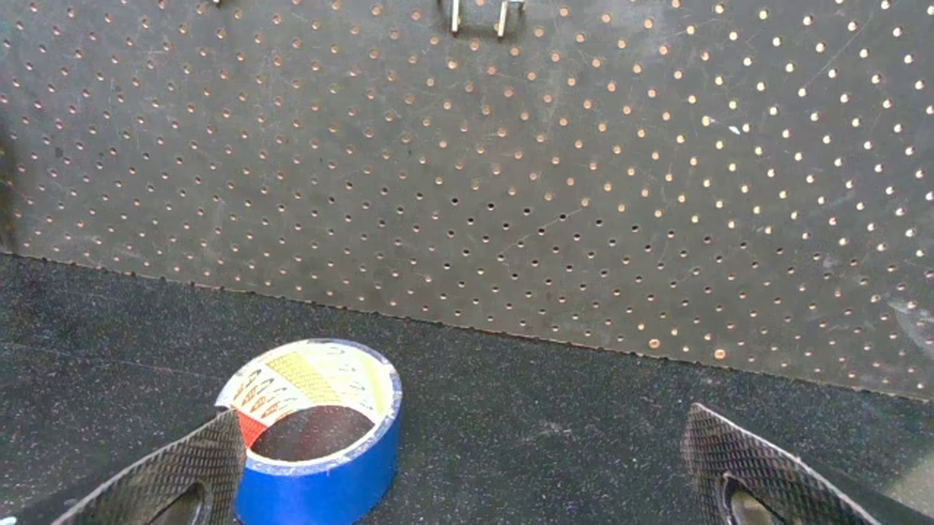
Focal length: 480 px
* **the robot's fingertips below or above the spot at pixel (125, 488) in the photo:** above
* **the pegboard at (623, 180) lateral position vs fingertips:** right 0.103 m
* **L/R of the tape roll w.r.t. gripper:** left
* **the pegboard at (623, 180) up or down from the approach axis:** down
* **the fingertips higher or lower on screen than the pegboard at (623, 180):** lower
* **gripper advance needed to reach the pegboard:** 0.240 m
